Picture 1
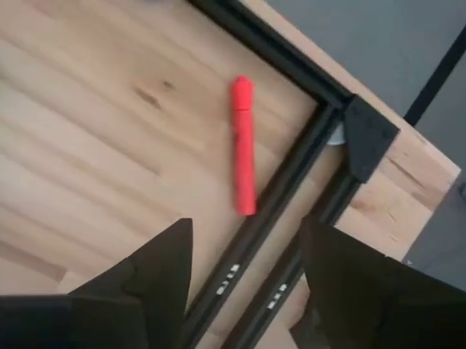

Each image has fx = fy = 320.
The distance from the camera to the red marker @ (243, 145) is 10.9 inches.
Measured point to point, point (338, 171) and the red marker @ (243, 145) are 4.0 inches apart.
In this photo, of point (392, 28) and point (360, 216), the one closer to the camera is point (360, 216).
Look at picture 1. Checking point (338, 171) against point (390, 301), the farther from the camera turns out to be point (338, 171).
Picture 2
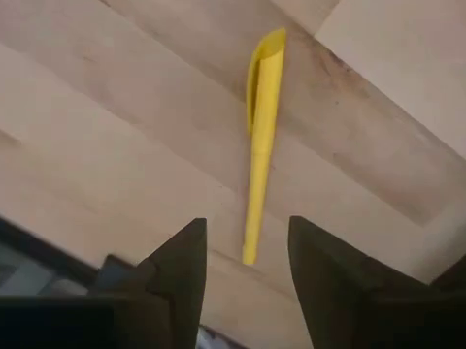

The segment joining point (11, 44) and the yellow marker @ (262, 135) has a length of 5.6 inches.
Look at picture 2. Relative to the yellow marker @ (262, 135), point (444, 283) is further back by 1.9 inches.
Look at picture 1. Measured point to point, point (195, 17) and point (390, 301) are 10.2 inches apart.
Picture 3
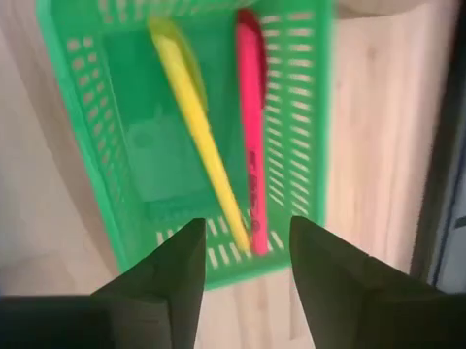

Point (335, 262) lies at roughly 2.9 inches from the camera.
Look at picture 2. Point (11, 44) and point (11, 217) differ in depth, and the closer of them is point (11, 44).
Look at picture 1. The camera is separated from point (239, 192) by 11.3 inches.
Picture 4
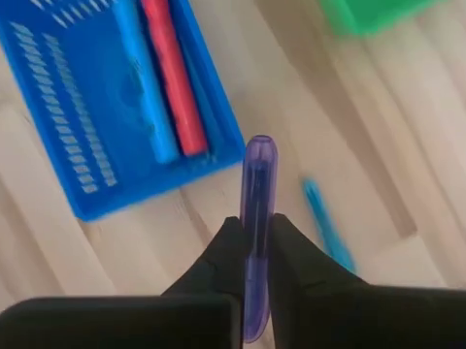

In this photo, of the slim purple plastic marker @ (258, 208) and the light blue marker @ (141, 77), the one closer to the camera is the slim purple plastic marker.
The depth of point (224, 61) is 9.2 inches.
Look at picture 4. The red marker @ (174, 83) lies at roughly 8.6 inches from the camera.
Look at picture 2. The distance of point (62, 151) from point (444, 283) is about 10.3 inches.
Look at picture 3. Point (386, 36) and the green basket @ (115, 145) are 7.4 inches apart.
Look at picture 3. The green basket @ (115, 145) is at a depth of 6.3 inches.
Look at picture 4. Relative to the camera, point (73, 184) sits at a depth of 7.6 inches.
